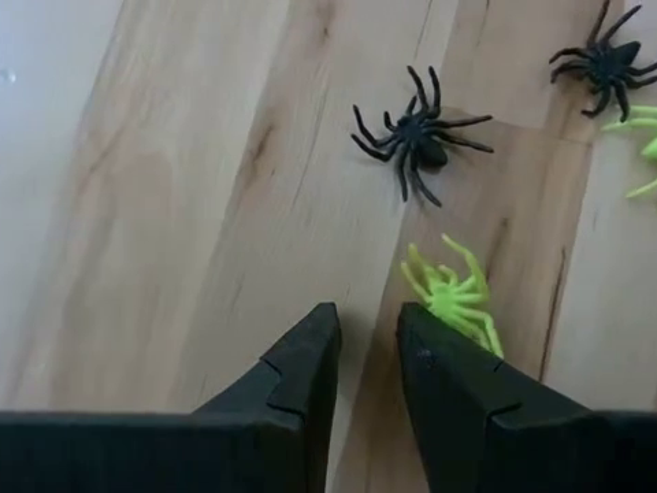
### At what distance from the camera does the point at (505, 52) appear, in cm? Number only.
11.5

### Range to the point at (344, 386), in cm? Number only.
10.9

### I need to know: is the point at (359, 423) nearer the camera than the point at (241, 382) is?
no

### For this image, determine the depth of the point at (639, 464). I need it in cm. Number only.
3.6

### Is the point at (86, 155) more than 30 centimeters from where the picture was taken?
no

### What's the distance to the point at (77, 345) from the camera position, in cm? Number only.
11.2

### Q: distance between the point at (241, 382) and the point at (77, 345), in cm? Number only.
6.8

